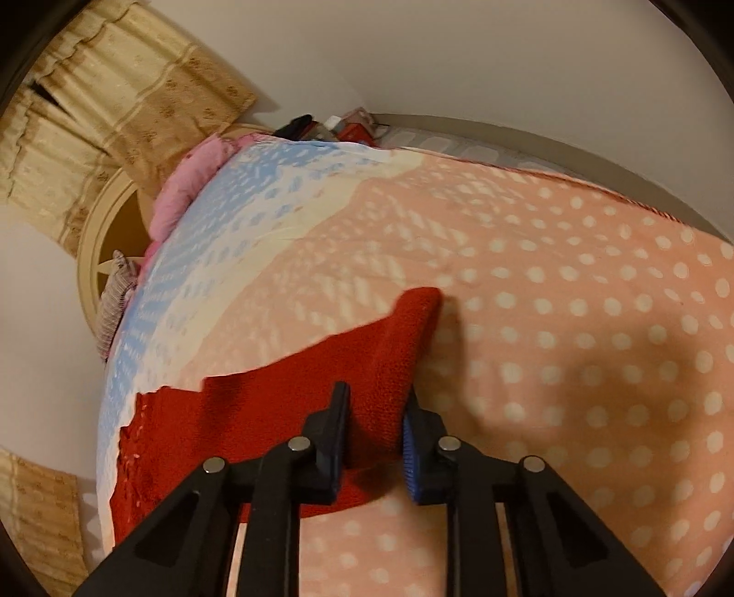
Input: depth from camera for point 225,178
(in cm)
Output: around 74.5 cm
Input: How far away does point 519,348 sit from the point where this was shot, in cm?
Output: around 12.1 cm
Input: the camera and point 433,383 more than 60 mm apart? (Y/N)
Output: Y
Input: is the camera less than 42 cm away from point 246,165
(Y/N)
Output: N
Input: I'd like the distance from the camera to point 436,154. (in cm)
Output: around 27.0 cm
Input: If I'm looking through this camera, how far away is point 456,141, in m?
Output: around 1.122 m
